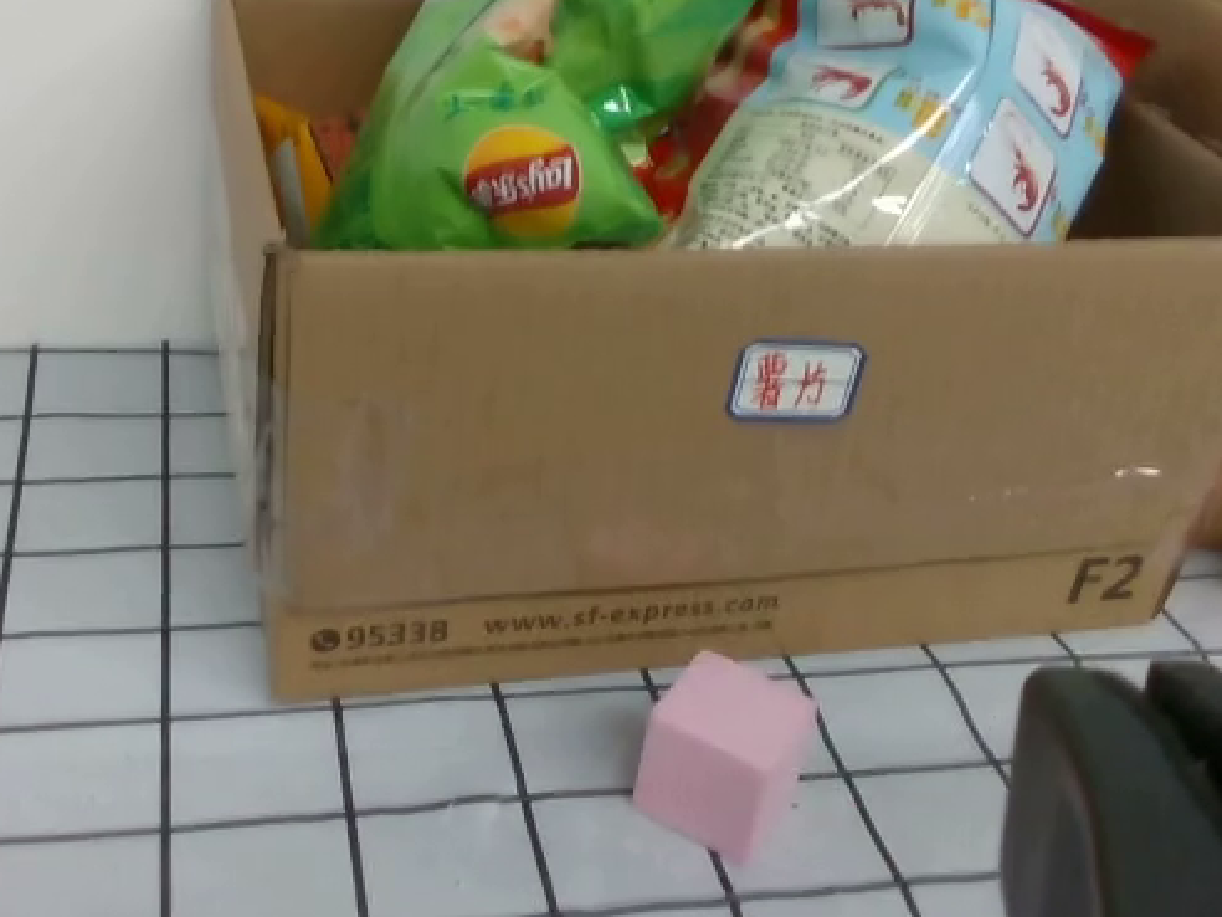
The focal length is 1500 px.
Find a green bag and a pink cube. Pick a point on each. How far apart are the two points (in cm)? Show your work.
Green bag: at (532, 78), depth ~ 39.5 cm
Pink cube: at (726, 756), depth ~ 39.6 cm
Gap in the image plane ~ 18.6 cm
Depth gap = 39.6 - 39.5 = 0.1 cm
Straight-line distance = sqrt(gap in the image plane**2 + depth gap**2) = sqrt(18.6**2 + 0.1**2) = 18.6 cm
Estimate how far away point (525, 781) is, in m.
0.43
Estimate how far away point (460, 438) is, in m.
0.39
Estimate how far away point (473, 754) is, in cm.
43.3
